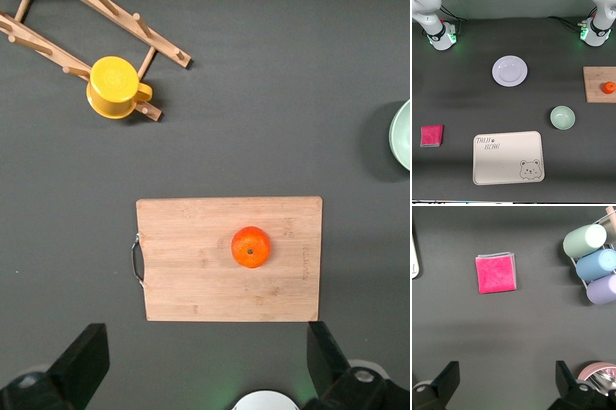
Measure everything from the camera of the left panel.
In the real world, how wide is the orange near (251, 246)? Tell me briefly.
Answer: Best guess: 0.066 meters.
